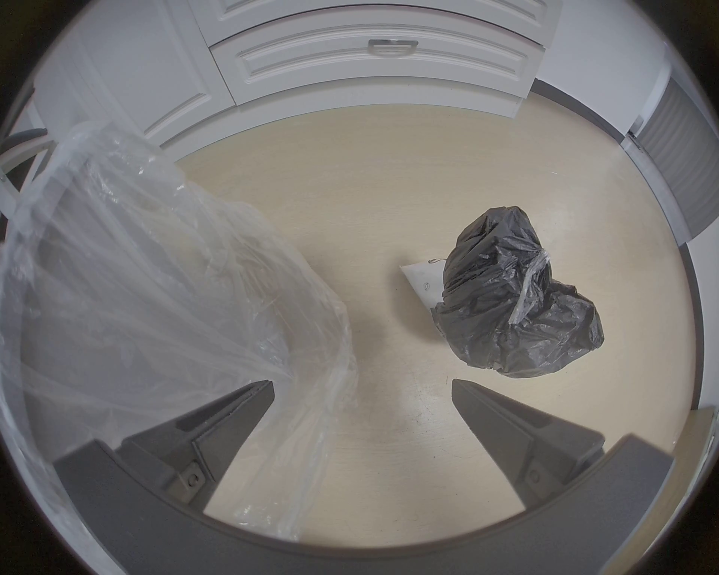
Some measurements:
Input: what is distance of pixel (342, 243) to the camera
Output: The depth of pixel (342, 243) is 27 centimetres.
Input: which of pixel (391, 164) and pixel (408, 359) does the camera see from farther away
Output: Between pixel (391, 164) and pixel (408, 359), the object deeper in the scene is pixel (391, 164).
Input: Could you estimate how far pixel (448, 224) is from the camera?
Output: In camera coordinates, pixel (448, 224) has a depth of 26 centimetres.
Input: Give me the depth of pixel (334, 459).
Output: From the lens, pixel (334, 459) is about 18 centimetres away.
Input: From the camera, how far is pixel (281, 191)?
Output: By my estimate, pixel (281, 191) is 31 centimetres from the camera.
